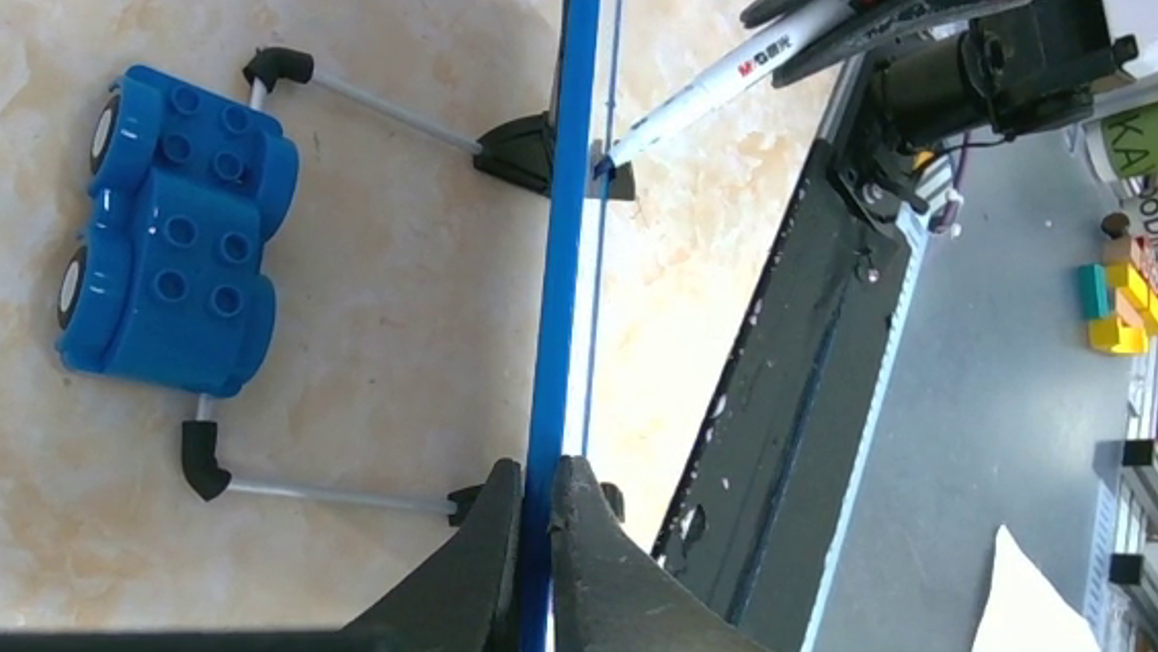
Question: Can you estimate how wide the blue toy block seen at x=167, y=308 actually is?
Answer: 4.8 cm

Question: Taking depth into account, what's the distance between the blue toy block seen at x=167, y=308 and the white marker seen at x=790, y=35?
Answer: 18.0 cm

Question: Looking at this photo, what's the depth of the white marker seen at x=790, y=35?
Answer: 22.2 cm

